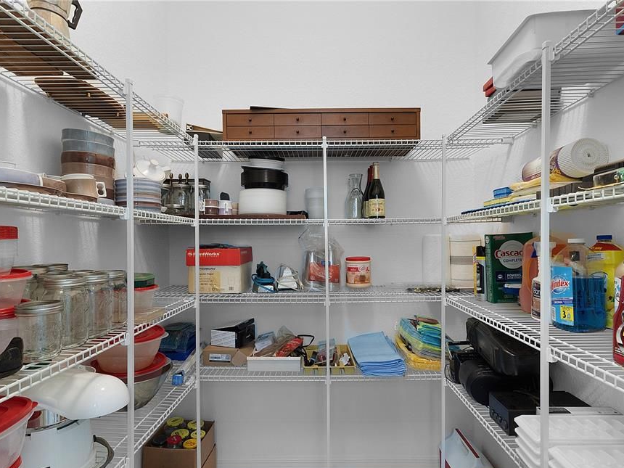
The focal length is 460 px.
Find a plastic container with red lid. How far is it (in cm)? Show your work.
Pixel: (139, 349)
Edge pixels: (101, 368), (166, 334)
Span in the image = √((166 - 101)² + (368 - 334)²) = 73 px
Real span ≈ 21.4 cm
Depth = focal length · real span / span in the image = 460 · 21.4 / 73 = 134.8 cm
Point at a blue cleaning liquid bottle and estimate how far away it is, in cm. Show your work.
Pixel: (576, 291)
Edge pixels: (569, 239), (583, 332)
Span in the image = √((583 - 569)² + (332 - 239)²) = 94 px
Real span ≈ 22.4 cm
Depth = focal length · real span / span in the image = 460 · 22.4 / 94 = 109.6 cm
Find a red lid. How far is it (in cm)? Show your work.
Pixel: (140, 372)
Edge pixels: (98, 372), (168, 363)
Span in the image = √((168 - 98)² + (372 - 363)²) = 71 px
Real span ≈ 21.9 cm
Depth = focal length · real span / span in the image = 460 · 21.9 / 71 = 141.9 cm
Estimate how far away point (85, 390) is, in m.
1.00
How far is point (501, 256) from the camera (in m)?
1.52
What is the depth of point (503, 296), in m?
1.56
